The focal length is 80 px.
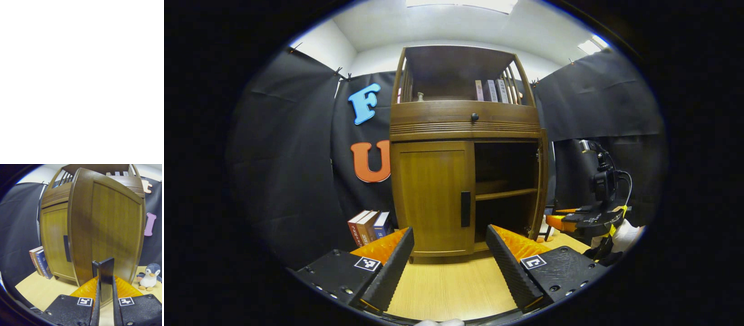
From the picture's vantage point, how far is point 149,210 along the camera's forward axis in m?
0.172

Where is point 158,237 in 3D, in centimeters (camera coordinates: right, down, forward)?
(27.9, -3.7, 18.1)

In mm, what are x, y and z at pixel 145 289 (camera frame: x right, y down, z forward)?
(121, 107, 95)

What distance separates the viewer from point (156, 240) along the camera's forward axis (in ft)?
0.616

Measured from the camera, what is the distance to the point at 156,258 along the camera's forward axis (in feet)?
0.656

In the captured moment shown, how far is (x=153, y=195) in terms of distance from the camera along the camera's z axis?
141 millimetres

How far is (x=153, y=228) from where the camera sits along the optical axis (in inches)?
7.27

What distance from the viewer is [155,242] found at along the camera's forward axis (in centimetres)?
19.3

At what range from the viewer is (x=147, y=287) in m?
0.095

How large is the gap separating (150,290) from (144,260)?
190 mm

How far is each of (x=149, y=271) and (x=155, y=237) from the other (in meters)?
0.201

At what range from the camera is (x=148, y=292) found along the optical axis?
0.274ft

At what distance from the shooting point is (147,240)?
8.10 inches

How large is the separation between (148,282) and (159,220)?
0.257 metres

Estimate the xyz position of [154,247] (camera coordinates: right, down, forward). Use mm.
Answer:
(271, 11, 199)
